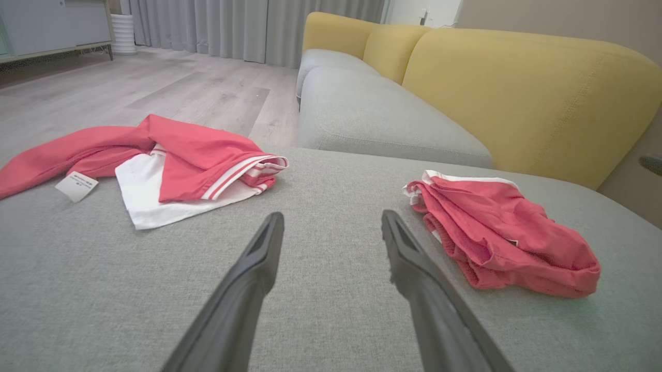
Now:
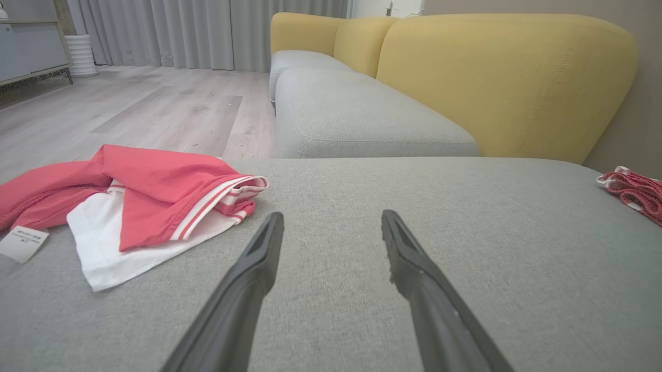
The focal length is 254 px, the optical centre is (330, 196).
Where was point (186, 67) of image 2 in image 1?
[220, 56]
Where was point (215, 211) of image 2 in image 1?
[240, 181]
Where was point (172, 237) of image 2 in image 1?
[204, 197]
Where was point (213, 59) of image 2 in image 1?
[246, 50]
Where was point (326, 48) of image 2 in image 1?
[356, 51]
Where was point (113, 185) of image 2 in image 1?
[155, 148]
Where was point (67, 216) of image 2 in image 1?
[115, 169]
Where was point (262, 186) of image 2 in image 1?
[283, 165]
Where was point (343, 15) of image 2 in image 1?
[377, 20]
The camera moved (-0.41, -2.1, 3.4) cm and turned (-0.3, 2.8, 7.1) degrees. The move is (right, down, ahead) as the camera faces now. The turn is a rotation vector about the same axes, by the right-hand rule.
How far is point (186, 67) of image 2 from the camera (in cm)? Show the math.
In image 1: (220, 56)
Lens distortion: small
Corrected for the turn = (220, 56) rotated by (0.3, -2.8, -7.1) degrees = (187, 67)
Parallax in x = 187 - 186 = 1 px, too small to triangulate
Estimated depth ~ 322.0 cm
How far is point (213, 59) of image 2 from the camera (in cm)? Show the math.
In image 1: (246, 50)
Lens distortion: small
Corrected for the turn = (246, 50) rotated by (0.3, -2.8, -7.1) degrees = (214, 58)
Parallax in x = 214 - 213 = 1 px, too small to triangulate
Estimated depth ~ 323.7 cm
